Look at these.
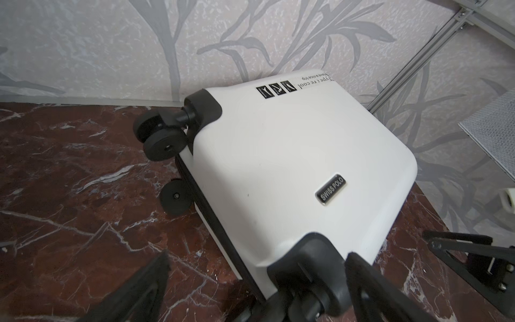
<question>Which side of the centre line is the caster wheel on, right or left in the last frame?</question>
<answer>left</answer>
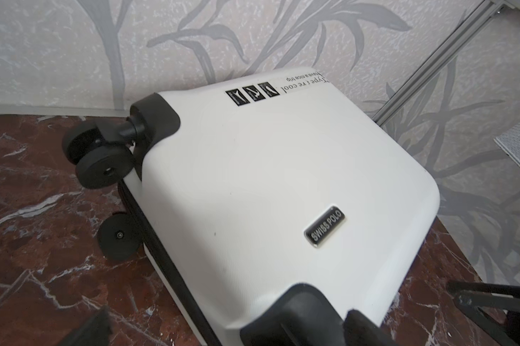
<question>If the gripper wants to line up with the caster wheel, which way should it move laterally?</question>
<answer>left</answer>
